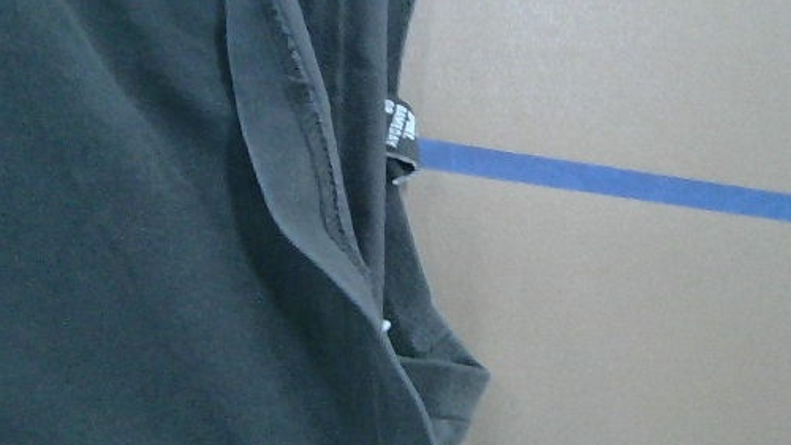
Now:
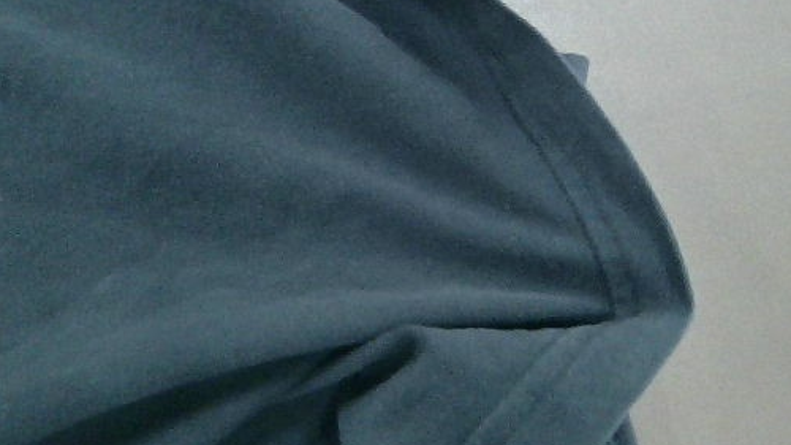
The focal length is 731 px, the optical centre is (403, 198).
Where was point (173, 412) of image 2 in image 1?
out of view
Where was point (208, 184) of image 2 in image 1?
[23, 430]
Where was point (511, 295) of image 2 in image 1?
out of view
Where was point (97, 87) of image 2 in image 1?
out of view
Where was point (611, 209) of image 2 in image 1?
out of view
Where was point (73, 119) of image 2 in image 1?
out of view
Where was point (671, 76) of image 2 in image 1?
[577, 400]
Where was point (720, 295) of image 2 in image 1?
out of view
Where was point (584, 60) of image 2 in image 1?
[490, 364]
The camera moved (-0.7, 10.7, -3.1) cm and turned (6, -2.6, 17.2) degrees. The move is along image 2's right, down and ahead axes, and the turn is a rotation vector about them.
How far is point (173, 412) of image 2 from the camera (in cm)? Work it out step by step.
In image 1: out of view, so can't triangulate
Depth by eye ≈ 18.2 cm
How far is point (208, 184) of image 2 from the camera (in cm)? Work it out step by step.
In image 1: (23, 430)
Lens distortion: small
With the camera's turn undone = (23, 430) rotated by (-6, 2.6, -17.2) degrees = (146, 613)
Shift in y = 613 - 184 = 429 px
Pixels from centre = 613 - 198 = 415 px
Depth = (focal length × move down - pixels from centre × move ahead) / shift = (731 × 10.7 - 415 × (-3.1)) / 429 = (7821.7 - (-1286.5)) / 429 = 9108.2 / 429 = 21.2 cm
